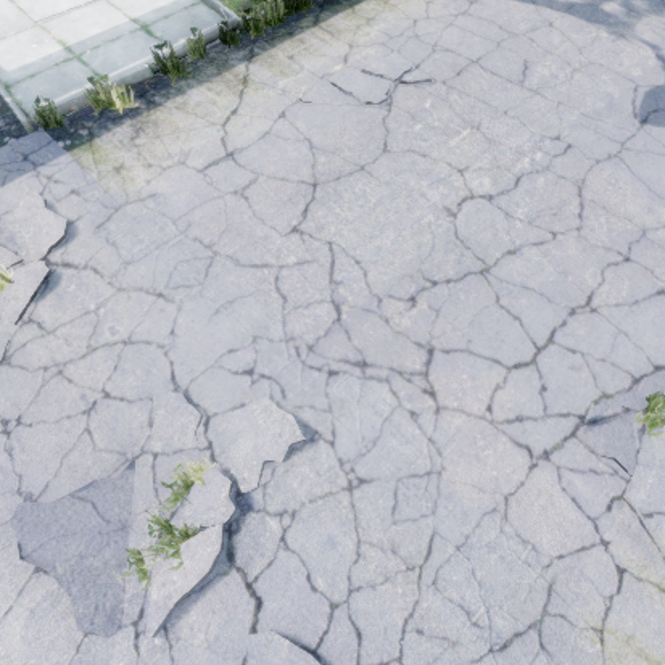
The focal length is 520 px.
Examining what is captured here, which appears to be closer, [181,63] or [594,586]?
[594,586]

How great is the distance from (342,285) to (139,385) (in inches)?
81.4

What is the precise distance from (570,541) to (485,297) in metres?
2.32

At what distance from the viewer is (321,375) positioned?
4729 mm

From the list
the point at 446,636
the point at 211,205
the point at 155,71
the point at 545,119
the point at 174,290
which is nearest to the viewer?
the point at 446,636

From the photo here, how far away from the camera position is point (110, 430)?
4600mm

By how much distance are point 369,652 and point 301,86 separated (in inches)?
249

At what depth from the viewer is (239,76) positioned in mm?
6873

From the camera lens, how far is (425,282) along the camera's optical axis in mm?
5163

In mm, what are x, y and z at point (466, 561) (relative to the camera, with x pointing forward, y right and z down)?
(3915, 1042, 1751)

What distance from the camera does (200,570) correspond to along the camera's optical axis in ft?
12.9

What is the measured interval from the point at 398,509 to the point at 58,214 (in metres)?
4.66

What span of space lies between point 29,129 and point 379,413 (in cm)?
538

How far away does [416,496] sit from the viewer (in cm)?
417

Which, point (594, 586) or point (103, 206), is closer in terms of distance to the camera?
point (594, 586)

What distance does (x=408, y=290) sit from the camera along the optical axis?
513cm

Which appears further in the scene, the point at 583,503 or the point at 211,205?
the point at 211,205

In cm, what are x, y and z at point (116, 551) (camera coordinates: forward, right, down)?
(411, -159, 164)

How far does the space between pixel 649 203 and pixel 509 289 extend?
2.17m

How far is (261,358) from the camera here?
4.85 metres

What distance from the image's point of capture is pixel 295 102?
6587mm

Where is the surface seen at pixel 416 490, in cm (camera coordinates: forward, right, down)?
(419, 70, 128)

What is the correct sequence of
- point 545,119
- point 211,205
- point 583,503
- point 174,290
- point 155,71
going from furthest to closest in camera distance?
point 155,71 > point 545,119 > point 211,205 > point 174,290 > point 583,503
